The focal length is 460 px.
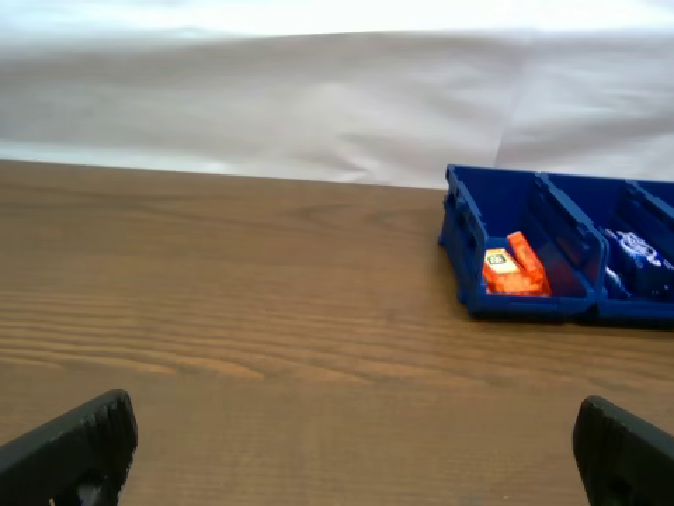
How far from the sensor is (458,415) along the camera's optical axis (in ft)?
1.002

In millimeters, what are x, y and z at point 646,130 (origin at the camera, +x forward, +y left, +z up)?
(574, -399, 158)

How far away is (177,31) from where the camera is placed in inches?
21.04

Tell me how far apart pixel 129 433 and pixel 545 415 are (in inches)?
11.48

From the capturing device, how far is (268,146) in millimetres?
602

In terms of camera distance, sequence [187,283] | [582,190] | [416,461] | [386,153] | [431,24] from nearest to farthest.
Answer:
[416,461]
[187,283]
[582,190]
[431,24]
[386,153]

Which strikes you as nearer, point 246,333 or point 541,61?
point 246,333

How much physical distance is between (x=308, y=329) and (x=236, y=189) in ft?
0.922

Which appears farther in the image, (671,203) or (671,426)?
(671,203)

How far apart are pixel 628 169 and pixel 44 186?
29.62 inches

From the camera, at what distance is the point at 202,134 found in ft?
1.963

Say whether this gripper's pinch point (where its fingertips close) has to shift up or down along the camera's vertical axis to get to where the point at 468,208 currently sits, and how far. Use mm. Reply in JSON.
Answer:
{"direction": "up", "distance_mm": 75}

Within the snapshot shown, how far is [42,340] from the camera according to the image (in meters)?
0.341

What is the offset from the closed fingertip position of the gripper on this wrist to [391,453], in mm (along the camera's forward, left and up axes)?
(182, -31, -87)

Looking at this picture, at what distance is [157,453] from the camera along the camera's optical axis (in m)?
0.269

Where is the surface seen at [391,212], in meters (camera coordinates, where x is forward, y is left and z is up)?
(0.559, -0.067, 0.049)

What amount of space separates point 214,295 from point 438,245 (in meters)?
0.245

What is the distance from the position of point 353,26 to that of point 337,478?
0.470m

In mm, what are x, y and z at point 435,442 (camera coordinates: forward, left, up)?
(287, -63, -120)

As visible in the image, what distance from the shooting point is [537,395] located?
1.063ft

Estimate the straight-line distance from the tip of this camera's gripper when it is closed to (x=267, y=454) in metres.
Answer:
0.201

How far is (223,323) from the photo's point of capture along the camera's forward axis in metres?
0.369

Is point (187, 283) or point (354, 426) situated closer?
point (354, 426)

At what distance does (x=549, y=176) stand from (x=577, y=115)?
0.147 meters

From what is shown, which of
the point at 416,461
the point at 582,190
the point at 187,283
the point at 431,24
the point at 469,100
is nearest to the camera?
the point at 416,461

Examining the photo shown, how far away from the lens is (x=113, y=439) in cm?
9.3

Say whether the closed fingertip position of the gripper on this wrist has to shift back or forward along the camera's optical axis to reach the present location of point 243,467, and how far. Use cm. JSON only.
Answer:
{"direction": "forward", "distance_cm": 16.9}
